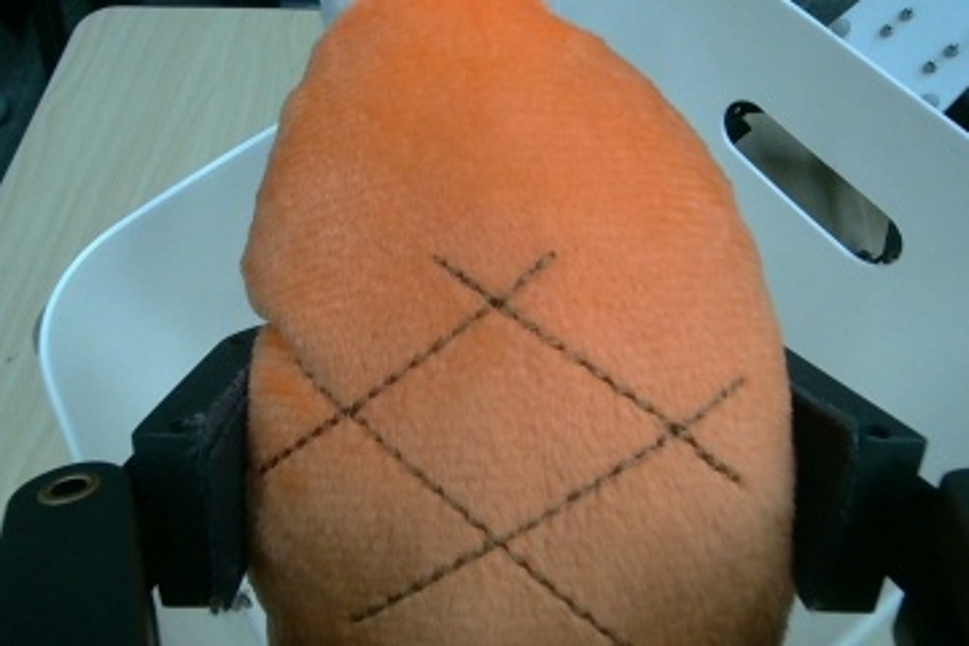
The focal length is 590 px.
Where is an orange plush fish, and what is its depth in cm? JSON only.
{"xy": [504, 335], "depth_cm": 6.3}
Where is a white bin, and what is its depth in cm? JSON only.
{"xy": [141, 310], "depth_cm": 19.0}
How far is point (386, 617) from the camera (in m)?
0.065
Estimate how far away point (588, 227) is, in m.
0.064
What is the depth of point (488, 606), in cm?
6.2
